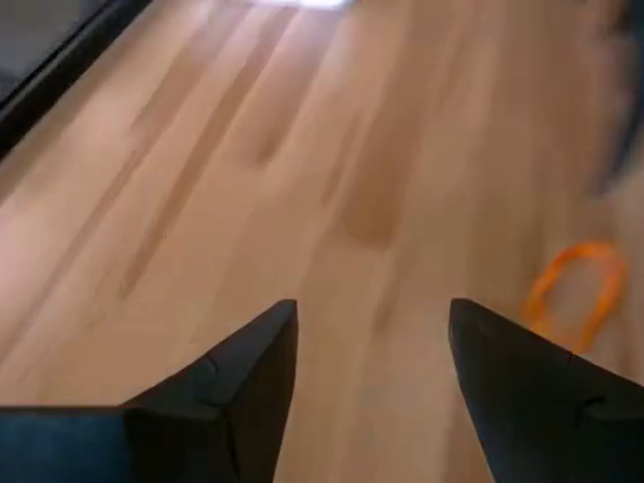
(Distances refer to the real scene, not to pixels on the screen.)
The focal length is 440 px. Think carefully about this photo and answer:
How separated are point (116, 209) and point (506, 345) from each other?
0.855 feet

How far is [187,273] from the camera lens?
250 millimetres

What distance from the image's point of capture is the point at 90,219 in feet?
0.898

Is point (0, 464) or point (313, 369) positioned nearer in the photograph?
point (0, 464)

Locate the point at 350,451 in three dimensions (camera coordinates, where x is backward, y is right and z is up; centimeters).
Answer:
(-19.4, 1.3, -9.5)

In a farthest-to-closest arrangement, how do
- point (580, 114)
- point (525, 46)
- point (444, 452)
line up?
1. point (525, 46)
2. point (580, 114)
3. point (444, 452)

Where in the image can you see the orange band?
(574,287)

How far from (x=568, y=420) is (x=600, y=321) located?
195 millimetres

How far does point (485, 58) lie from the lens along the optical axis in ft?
1.133

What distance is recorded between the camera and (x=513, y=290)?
232 mm

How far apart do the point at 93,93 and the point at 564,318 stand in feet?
1.188

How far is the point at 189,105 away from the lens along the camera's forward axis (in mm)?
330

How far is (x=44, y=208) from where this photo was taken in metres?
0.280

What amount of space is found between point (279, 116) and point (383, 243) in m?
0.130

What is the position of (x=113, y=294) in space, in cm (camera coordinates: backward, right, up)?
(-24.4, -11.5, -2.9)

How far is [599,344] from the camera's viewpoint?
213 millimetres

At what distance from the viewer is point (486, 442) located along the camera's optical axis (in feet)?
0.280
